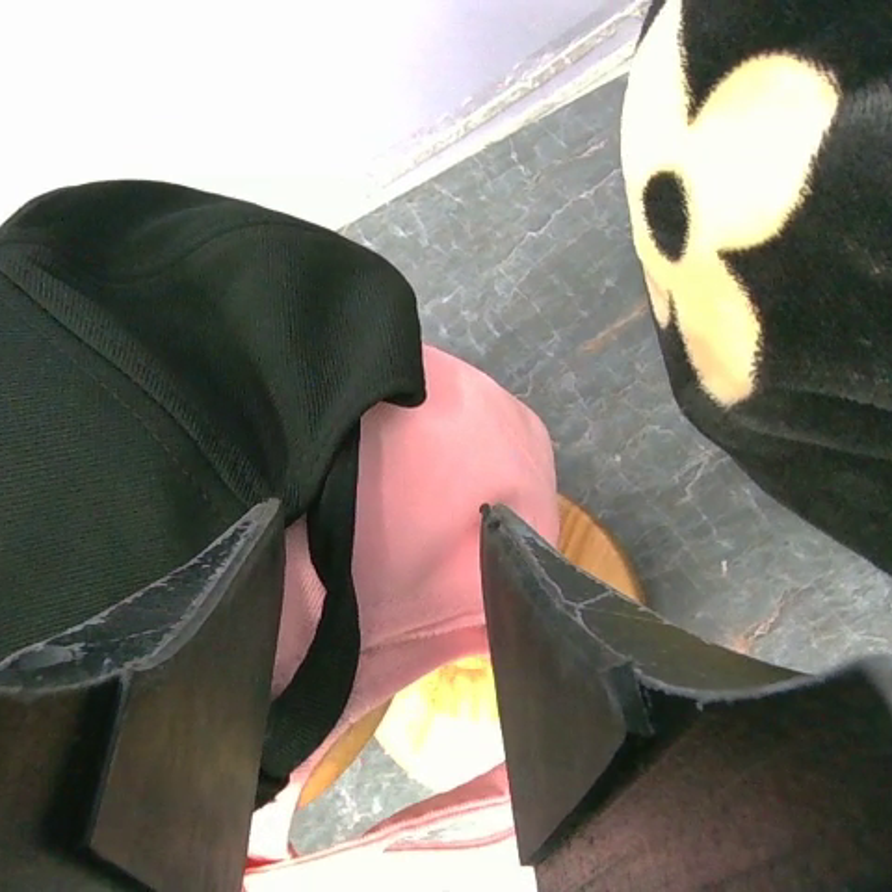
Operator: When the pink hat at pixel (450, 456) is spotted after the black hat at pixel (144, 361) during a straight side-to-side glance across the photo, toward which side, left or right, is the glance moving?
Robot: right
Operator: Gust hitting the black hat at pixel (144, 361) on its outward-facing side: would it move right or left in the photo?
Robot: right
